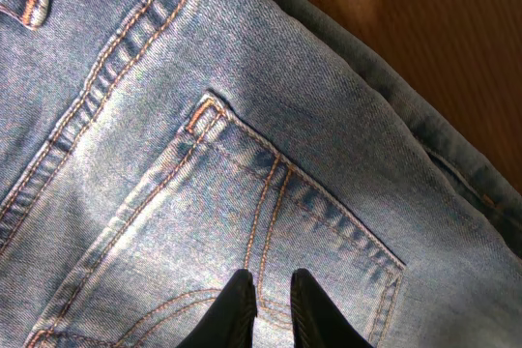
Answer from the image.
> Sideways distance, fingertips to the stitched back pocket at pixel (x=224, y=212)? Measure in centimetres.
left by 1.7 cm
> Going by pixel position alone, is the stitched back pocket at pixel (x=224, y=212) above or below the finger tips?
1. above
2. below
1
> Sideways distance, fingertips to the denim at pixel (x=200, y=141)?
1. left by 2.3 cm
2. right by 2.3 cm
1
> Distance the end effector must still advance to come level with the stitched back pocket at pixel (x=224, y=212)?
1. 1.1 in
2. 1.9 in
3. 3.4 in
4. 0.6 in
1
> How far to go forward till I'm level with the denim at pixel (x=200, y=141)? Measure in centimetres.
2.7 cm
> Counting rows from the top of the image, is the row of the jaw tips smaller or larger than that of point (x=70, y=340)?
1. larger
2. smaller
2
